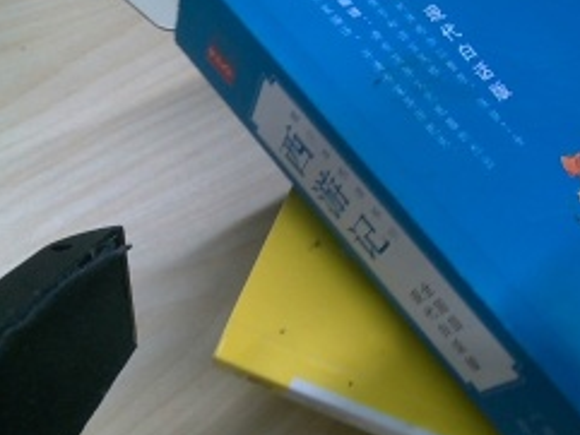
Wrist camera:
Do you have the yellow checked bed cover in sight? No
Give a pixel on the yellow book, and its distance along the optical axis in m. (345, 328), 0.141 metres
Where in the image do you see the blue cover, and how far from the camera (in m)? (499, 111), 0.128 metres
